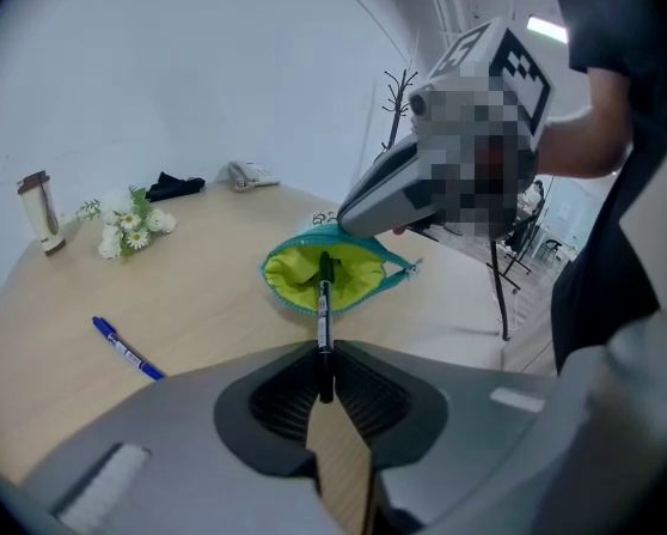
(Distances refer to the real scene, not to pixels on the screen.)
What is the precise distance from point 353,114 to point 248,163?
955mm

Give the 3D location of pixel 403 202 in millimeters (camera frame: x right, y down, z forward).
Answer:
(47, -43, 112)

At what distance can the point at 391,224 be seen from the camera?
0.125m

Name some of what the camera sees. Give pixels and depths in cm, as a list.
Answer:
- pouch (307,272): 15.3 cm
- black pen (325,305): 13.6 cm

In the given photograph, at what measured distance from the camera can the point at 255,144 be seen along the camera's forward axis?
700 millimetres

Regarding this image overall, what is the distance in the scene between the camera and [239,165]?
0.609 metres

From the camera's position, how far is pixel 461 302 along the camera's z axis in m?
0.268

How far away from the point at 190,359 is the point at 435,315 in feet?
0.980

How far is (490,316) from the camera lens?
0.247 metres

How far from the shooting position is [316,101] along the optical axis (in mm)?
811

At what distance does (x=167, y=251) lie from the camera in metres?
0.245

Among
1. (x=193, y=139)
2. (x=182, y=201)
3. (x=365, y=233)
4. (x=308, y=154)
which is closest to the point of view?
(x=365, y=233)

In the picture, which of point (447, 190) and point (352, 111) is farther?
point (352, 111)

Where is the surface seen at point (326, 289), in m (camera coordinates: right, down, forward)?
(-0.005, 0.017, 0.143)

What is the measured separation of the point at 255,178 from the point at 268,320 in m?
0.614

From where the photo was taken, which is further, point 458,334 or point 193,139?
point 193,139

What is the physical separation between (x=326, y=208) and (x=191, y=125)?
0.622 metres

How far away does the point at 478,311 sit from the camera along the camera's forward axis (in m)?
0.254
